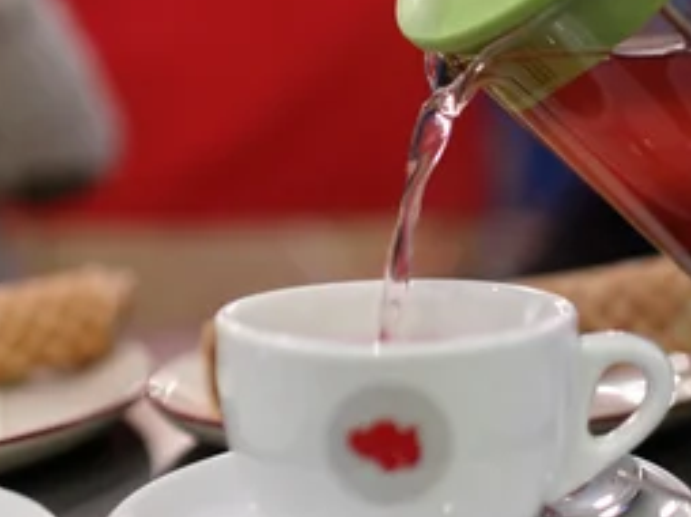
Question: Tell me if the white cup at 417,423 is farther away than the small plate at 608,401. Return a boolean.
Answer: False

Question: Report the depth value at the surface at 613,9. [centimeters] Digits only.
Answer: 52.6

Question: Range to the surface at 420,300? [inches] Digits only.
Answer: 22.1

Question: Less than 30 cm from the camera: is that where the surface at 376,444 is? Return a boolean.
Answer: False

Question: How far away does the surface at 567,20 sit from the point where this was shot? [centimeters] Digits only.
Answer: 52.5

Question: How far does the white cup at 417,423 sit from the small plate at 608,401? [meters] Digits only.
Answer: 0.151

